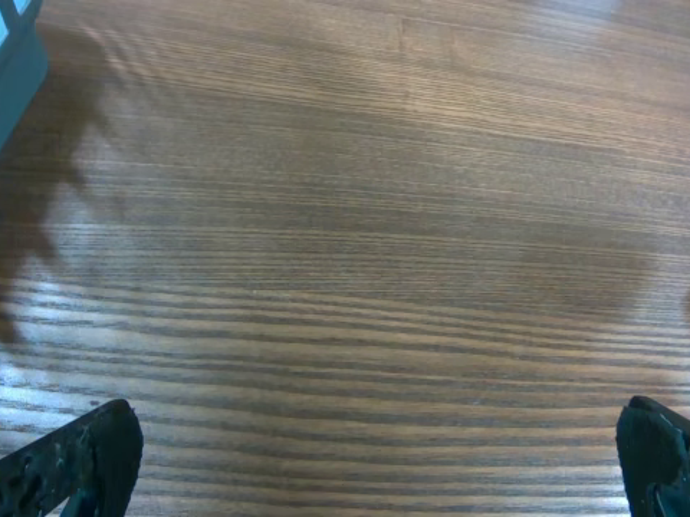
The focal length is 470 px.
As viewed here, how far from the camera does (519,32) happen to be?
13.72 inches

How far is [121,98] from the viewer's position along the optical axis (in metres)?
0.254

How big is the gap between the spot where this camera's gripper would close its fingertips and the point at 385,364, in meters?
0.109

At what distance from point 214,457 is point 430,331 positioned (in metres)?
0.103

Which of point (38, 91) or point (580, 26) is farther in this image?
point (580, 26)

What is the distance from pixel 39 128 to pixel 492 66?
27.5cm

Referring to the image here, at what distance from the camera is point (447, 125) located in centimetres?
28.3

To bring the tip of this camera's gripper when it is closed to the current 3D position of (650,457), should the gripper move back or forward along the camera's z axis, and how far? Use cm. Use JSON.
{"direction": "back", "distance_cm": 1.7}

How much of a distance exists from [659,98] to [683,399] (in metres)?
0.240

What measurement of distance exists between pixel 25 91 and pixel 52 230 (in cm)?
7.7

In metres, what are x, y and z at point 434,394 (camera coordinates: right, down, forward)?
(0.039, 0.059, 0.199)

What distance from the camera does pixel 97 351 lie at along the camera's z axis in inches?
7.44

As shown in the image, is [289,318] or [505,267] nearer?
[289,318]

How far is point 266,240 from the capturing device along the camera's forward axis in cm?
22.4

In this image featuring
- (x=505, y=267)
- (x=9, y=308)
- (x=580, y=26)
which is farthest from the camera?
(x=580, y=26)

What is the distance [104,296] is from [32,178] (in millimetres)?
71

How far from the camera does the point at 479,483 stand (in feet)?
0.603

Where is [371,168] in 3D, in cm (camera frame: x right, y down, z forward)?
(1.5, -4.9, 25.7)

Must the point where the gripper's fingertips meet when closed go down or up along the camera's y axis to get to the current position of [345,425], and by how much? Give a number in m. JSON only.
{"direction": "down", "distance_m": 0.033}

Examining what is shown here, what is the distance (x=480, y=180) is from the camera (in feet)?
0.869

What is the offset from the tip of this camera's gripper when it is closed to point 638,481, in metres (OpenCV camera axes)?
(0.047, 0.007, -0.014)

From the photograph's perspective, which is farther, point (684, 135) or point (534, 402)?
point (684, 135)

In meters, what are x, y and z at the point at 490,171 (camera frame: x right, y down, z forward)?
(0.086, -0.051, 0.269)

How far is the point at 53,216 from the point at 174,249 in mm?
54

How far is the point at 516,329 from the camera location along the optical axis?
0.221 meters

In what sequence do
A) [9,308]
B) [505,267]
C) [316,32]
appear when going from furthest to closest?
[316,32] > [505,267] > [9,308]

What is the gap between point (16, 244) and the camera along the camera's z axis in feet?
0.676
